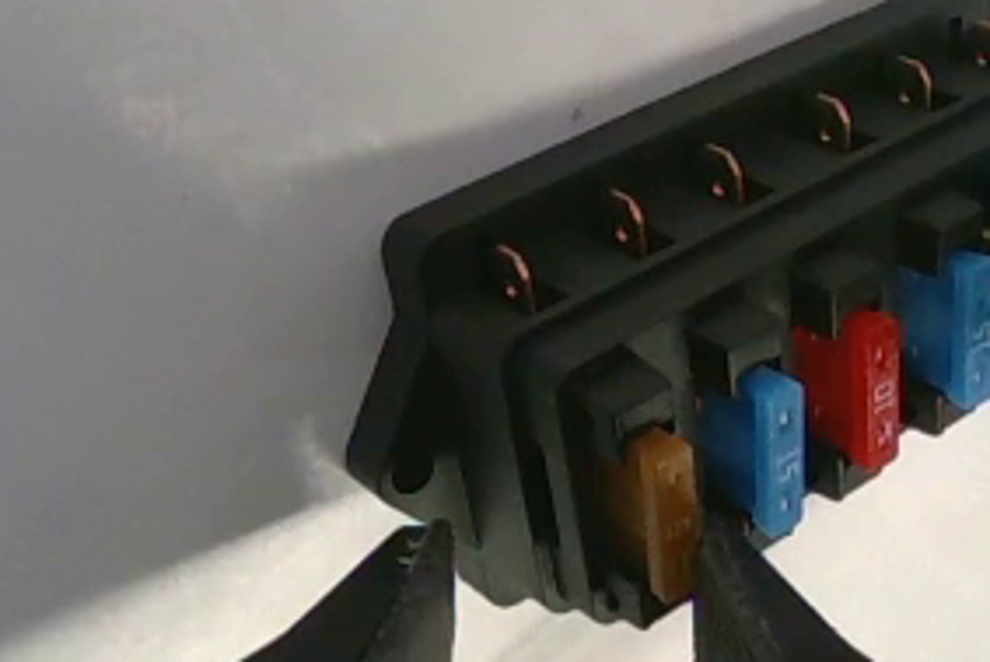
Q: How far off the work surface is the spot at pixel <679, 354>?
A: Relative to the work surface, the height of the spot at pixel <679, 354> is 0.03 m.
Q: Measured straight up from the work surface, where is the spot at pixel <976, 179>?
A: The spot at pixel <976, 179> is 0.03 m above the work surface.
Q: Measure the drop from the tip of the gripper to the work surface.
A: The fingertips are 0.02 m off the work surface.
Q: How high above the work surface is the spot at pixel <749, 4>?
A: Measured up from the work surface, the spot at pixel <749, 4> is at 0.00 m.
